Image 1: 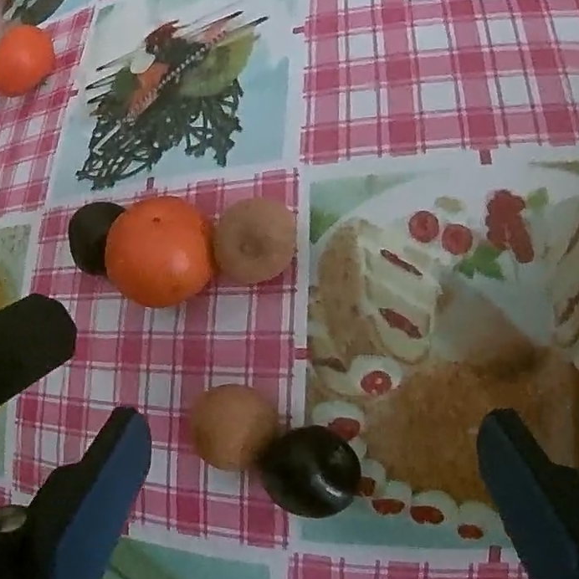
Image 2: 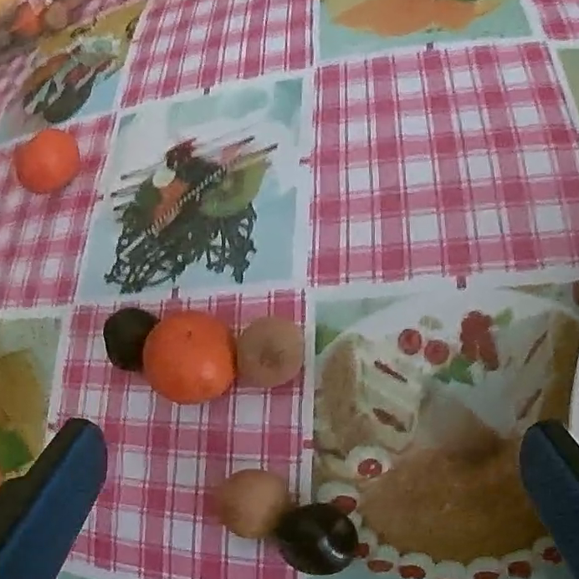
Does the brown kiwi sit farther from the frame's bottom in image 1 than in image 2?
yes

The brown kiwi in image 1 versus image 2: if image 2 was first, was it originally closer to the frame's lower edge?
yes

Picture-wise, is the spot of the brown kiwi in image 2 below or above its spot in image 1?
below

